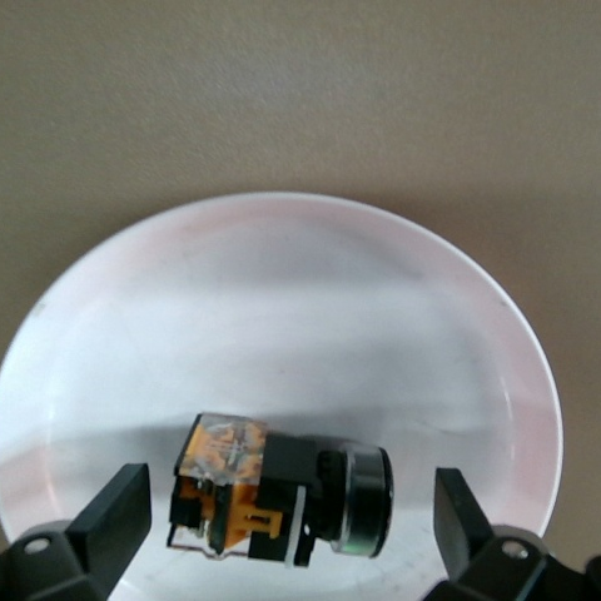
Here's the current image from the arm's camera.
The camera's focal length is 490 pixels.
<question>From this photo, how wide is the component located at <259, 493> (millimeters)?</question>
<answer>37</answer>
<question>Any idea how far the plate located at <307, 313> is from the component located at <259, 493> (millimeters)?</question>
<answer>58</answer>
